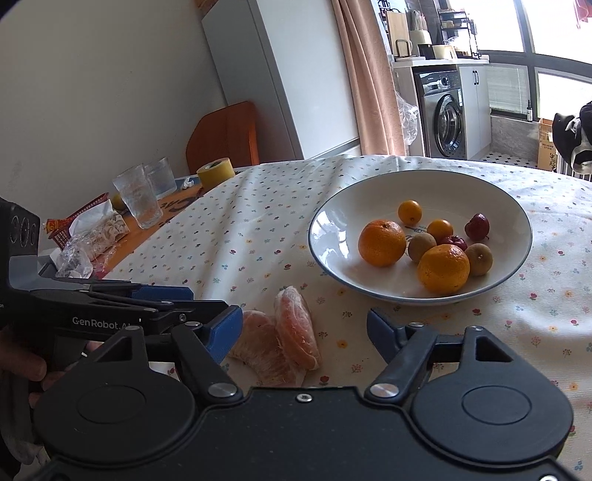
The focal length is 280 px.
The distance from the camera to the white blue-rimmed bowl at 518,207 is 195mm.
The distance separating the surface at 373,113 and the white blue-rimmed bowl at 518,207 is roughly 1066mm.
The surface at 193,138 has a depth from the camera of 1236mm.
